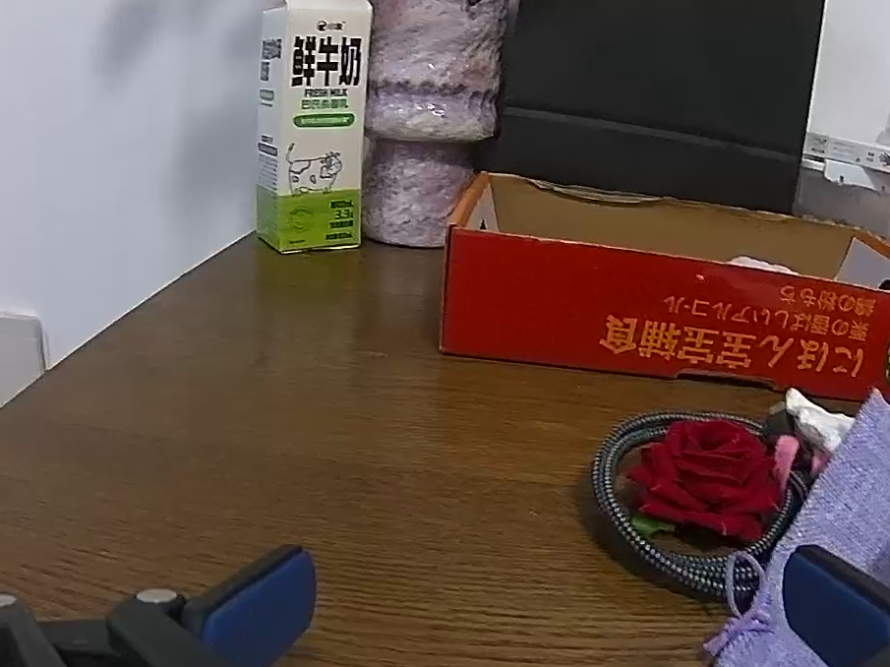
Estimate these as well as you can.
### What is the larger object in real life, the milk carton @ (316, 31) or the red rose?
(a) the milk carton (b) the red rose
a

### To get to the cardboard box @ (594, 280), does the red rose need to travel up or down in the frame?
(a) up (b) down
a

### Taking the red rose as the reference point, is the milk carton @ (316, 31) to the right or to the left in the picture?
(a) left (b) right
a

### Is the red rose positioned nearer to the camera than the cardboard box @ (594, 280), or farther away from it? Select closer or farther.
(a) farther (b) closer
b

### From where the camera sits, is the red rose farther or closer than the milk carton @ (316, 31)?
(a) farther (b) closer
b

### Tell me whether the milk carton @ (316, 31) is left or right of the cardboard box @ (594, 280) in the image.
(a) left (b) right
a

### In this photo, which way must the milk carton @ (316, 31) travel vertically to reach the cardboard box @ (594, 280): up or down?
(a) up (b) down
b

